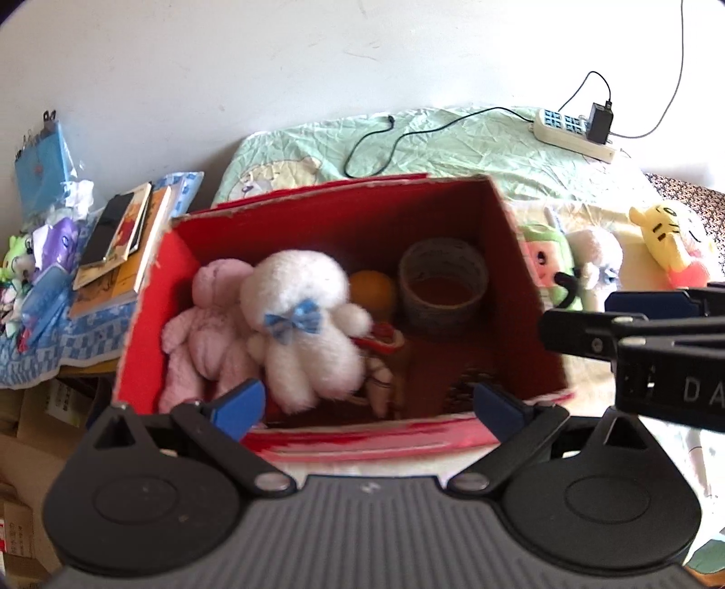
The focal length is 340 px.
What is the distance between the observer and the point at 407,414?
27.0 centimetres

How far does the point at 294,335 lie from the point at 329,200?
11.6 centimetres

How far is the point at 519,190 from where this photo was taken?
42.9cm

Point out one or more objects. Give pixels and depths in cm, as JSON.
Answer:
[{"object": "pink plush bear", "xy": [204, 322], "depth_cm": 24.8}, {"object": "blue bow", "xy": [304, 326], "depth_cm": 22.6}, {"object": "red cardboard box", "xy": [517, 254], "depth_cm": 22.0}, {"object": "orange ball", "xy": [372, 290], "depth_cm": 29.5}, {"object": "brown tape roll", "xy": [442, 281], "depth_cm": 35.0}]

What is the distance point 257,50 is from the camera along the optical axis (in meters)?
0.45

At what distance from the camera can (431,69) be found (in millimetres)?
511

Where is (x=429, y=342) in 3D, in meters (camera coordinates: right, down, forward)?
(0.051, 0.037, 0.303)

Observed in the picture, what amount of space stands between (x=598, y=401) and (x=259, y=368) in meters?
0.31

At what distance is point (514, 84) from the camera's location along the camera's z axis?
530mm

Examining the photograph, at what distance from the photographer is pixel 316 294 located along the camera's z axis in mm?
233

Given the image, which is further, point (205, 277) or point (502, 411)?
point (205, 277)

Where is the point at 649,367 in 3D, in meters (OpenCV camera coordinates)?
(0.073, 0.017, 0.066)

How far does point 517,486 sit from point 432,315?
22.9cm

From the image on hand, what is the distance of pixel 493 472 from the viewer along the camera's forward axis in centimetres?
6.0

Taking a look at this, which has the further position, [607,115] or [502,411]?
[607,115]

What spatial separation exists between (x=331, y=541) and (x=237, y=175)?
0.58 meters

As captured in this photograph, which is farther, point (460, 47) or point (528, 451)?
point (460, 47)

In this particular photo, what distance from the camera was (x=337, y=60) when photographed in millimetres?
489
